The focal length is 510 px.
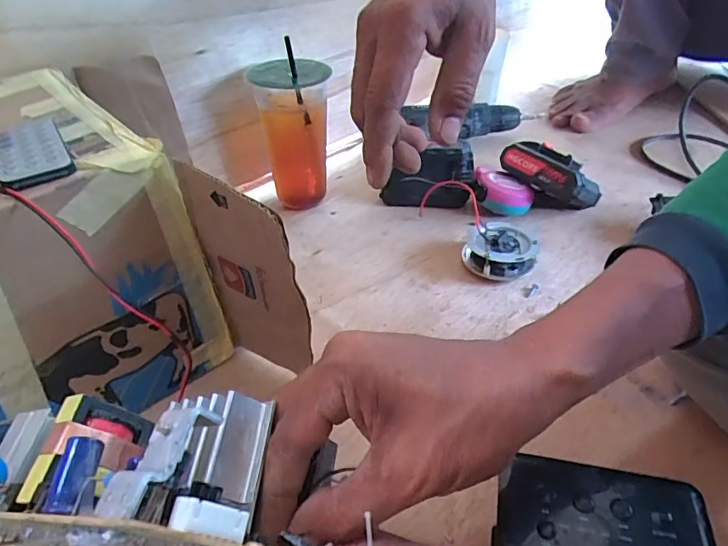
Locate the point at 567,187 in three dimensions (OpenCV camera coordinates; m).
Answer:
(0.212, -0.089, 0.532)

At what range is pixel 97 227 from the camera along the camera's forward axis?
12.28 inches

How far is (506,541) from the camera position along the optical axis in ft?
0.893

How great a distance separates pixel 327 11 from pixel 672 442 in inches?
21.74

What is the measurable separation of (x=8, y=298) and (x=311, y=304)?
0.245 m

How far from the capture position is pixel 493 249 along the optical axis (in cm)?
49.5

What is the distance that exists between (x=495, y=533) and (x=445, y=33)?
0.286 metres

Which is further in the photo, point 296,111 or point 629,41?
point 629,41

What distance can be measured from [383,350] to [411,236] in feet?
1.181

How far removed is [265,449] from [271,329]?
16.3 cm

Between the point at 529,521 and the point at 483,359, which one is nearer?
the point at 483,359

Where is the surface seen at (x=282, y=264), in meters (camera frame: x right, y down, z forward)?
(-0.052, -0.005, 0.324)

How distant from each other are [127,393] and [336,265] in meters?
0.236

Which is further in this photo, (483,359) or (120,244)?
(120,244)

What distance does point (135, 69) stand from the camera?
48.1 cm

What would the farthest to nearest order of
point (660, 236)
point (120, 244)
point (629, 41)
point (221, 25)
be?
point (629, 41), point (221, 25), point (120, 244), point (660, 236)

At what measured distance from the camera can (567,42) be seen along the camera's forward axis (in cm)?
94.3

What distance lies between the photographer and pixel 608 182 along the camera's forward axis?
2.086ft

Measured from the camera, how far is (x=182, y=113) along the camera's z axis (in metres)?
0.537

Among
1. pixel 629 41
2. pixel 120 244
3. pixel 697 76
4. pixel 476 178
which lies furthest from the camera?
pixel 697 76

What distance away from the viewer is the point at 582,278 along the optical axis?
0.501 meters

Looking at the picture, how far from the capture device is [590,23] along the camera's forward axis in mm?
945

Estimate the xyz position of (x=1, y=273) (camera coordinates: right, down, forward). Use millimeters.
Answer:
(-208, 0, 291)
